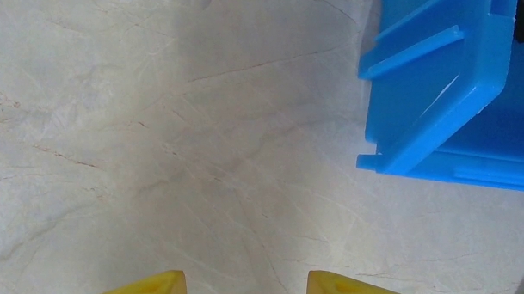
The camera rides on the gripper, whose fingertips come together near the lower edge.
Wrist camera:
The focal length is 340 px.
[INFO] the bin at (x=444, y=65) horizontal side vs hand: right
[INFO] the bin at (x=444, y=65) depth value: 14 cm
